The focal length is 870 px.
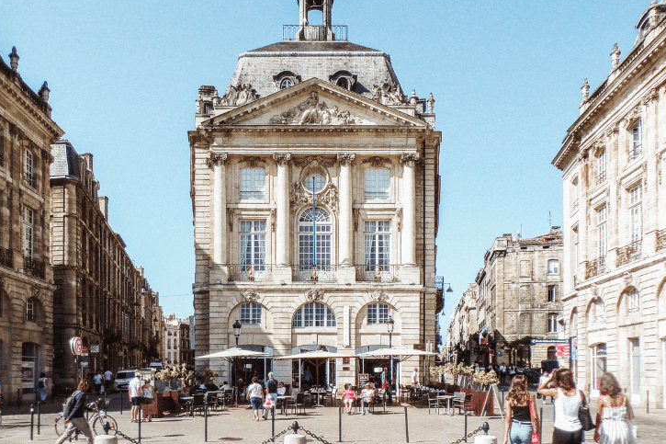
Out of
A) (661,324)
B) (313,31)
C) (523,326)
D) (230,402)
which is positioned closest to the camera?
(661,324)

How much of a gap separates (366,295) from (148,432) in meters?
22.4

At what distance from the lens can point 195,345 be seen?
4491cm

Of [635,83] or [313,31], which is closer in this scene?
[635,83]

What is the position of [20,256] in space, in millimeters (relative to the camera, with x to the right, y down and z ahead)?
(-13183, 1475, 36510)

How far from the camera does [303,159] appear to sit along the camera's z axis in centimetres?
4452

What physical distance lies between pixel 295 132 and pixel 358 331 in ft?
34.3

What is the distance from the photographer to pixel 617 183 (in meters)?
35.7

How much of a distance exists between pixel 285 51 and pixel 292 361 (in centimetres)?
1687

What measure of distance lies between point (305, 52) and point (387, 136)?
7332 mm

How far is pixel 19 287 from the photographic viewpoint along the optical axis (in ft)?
119

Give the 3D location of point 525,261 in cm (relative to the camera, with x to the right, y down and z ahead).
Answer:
(1679, 343, 7660)

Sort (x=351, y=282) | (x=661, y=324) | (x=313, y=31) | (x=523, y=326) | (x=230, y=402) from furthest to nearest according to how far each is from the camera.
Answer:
1. (x=523, y=326)
2. (x=313, y=31)
3. (x=351, y=282)
4. (x=230, y=402)
5. (x=661, y=324)

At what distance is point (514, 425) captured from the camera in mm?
12336

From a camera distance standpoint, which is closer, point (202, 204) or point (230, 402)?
point (230, 402)

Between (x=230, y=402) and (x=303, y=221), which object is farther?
(x=303, y=221)

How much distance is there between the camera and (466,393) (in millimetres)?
28589

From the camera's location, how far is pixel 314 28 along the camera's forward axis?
5126 centimetres

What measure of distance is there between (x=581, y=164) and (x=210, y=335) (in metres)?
19.7

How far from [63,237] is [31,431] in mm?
32634

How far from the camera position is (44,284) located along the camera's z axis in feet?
129

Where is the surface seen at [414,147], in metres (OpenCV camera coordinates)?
(4.14, -3.78, 44.36)

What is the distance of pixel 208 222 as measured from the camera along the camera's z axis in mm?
44716
